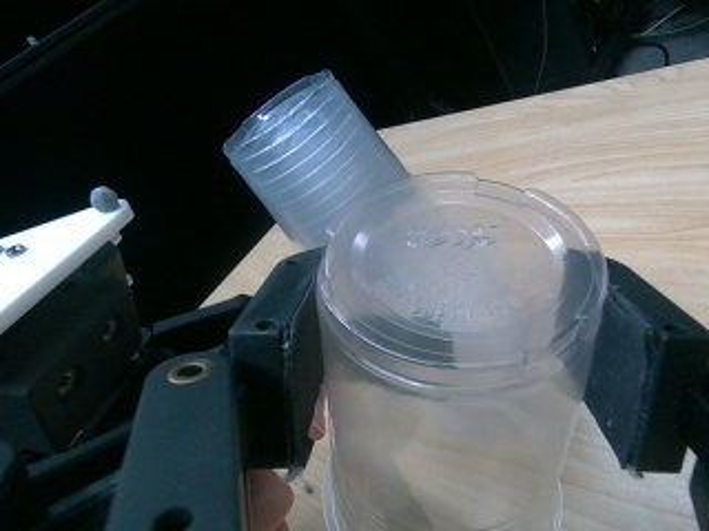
Input: Using depth, how far is the spot at pixel [623, 244] from the spot at pixel [344, 107]? Reply in plain English.
Output: I'd say 201 millimeters.
Input: camera distance: the spot at pixel [49, 304] less than the spot at pixel [145, 173]? True or false?
Output: True
Input: Along the viewing direction, how far away is the spot at pixel [481, 454]? Reply in plain English.
Output: Estimated at 80 millimeters.
